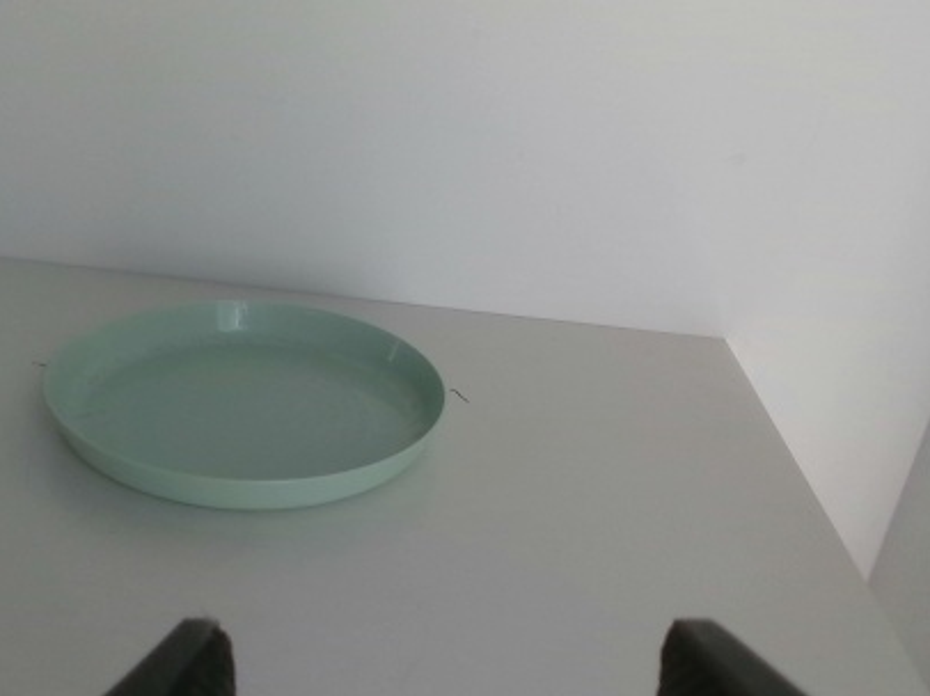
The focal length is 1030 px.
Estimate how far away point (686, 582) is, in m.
0.409
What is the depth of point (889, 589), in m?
0.699
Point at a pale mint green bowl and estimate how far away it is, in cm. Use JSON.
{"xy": [243, 404], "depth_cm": 49.9}
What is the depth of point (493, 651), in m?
0.362
